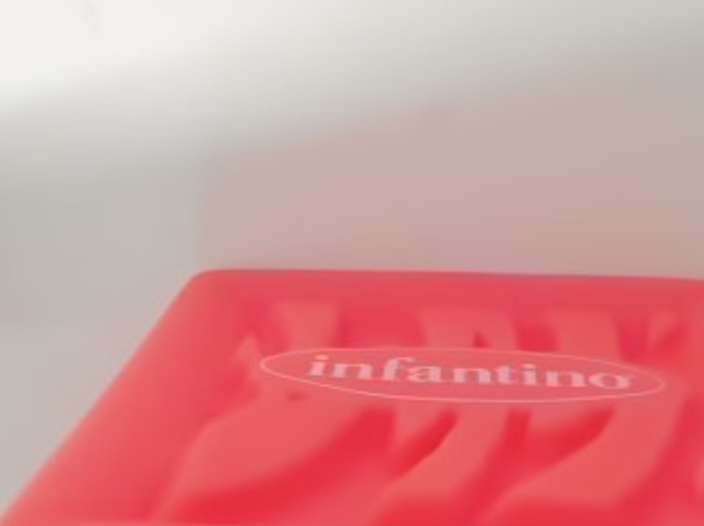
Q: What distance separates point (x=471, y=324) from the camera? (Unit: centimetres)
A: 10.0 centimetres.
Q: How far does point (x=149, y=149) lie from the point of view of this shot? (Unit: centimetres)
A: 11.3 centimetres.
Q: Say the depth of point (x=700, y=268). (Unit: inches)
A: 4.3 inches.
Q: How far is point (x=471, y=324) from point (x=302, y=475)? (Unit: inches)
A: 1.1 inches.
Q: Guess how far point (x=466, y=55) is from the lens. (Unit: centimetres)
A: 10.7 centimetres.
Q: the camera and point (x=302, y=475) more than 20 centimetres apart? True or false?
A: False.
